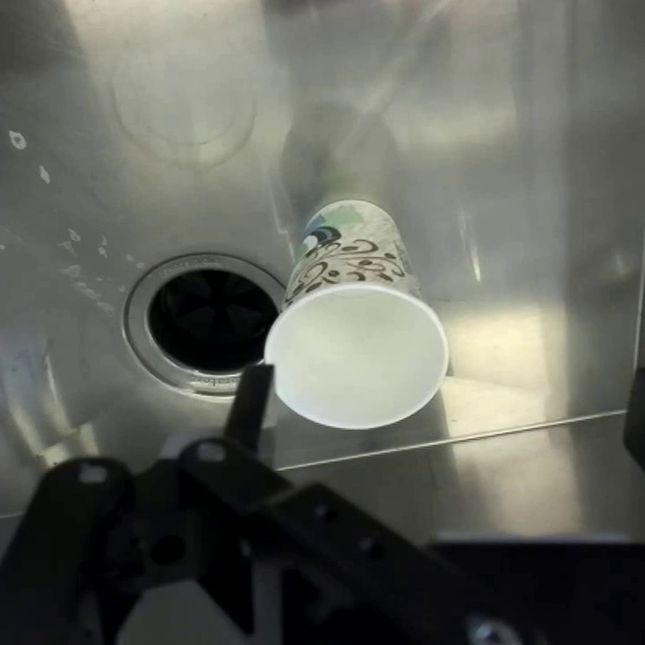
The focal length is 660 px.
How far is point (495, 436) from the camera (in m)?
0.499
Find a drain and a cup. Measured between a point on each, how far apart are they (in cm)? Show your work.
Drain: pixel (201, 301), depth ≈ 45.7 cm
Cup: pixel (356, 352), depth ≈ 32.7 cm
Gap in the image plane ≈ 10.6 cm
Depth gap = 45.7 − 32.7 = 13.0 cm
Distance = √(gap in the image plane² + depth gap²) = √(10.6² + 13.0²) = 16.8 cm
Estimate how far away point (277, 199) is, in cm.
38.5
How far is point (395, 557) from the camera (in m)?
0.084
